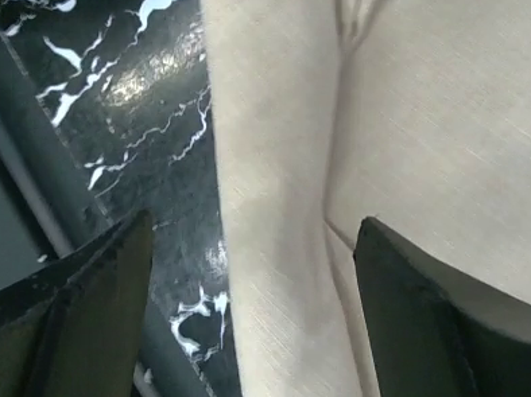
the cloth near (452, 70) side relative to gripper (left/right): right
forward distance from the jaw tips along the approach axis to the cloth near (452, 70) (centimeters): 7.4
